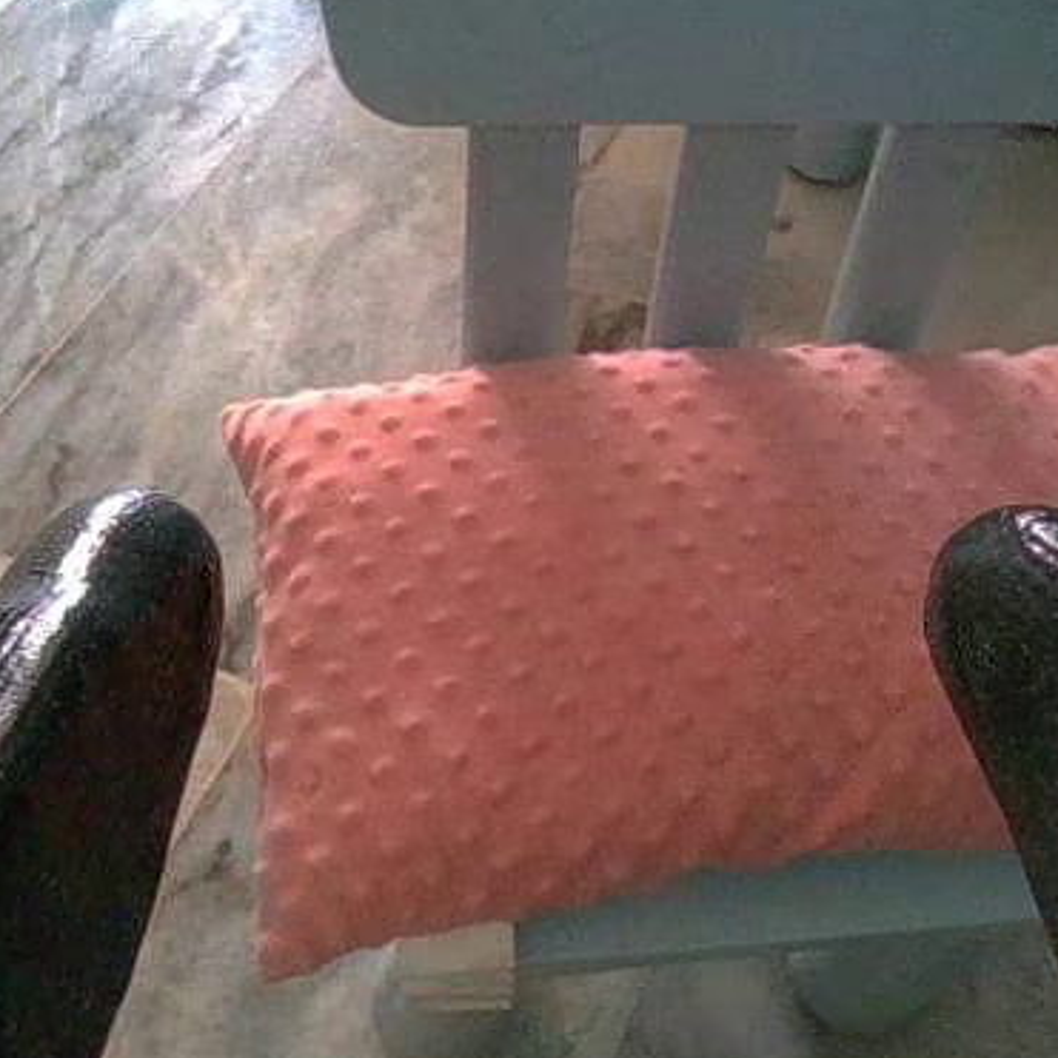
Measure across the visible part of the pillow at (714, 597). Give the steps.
True size ≈ 21.9 cm
Opposite edges: (678, 352), (753, 863)
Size in pixels = sqrt((753 - 678)^2 + (863 - 352)^2) = 516 px
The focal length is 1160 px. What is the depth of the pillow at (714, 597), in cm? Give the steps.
Distance = focal length * true size / size in pixels = 1160 * 21.9 / 516 = 49.2 cm
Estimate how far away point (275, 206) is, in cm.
102.3
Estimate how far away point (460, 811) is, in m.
0.43
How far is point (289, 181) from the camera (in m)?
1.04
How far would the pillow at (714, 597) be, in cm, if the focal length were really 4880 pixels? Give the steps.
Distance = focal length * true size / size in pixels = 4880 * 21.9 / 516 = 207.1 cm
